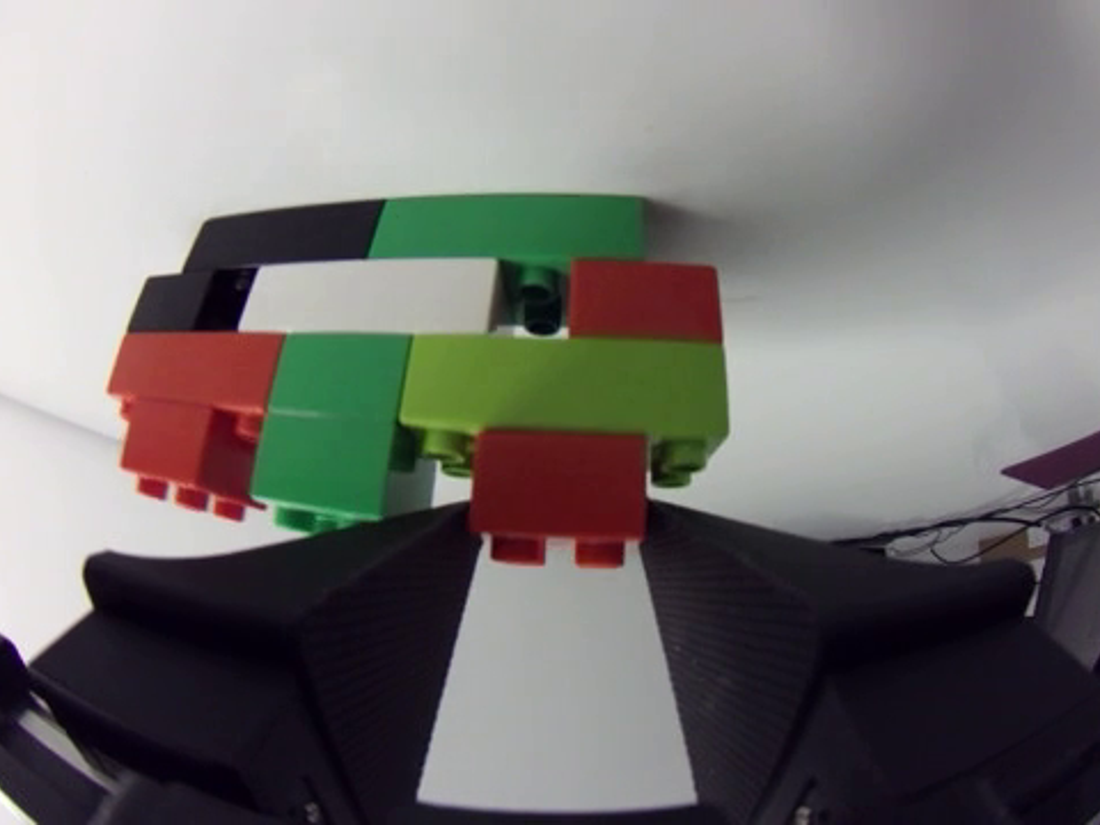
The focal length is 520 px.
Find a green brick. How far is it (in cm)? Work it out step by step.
Position in the image: (592, 386)
Endpoints: (402, 402), (727, 415)
Apparent size = sqrt((727 - 402)^2 + (415 - 402)^2) = 325 px
Actual size ≈ 8.1 cm
Depth = focal length * actual size / apparent size = 520 * 8.1 / 325 = 13.0 cm
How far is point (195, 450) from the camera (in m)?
0.127
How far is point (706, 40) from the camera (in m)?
0.078
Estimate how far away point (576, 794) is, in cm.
54.6
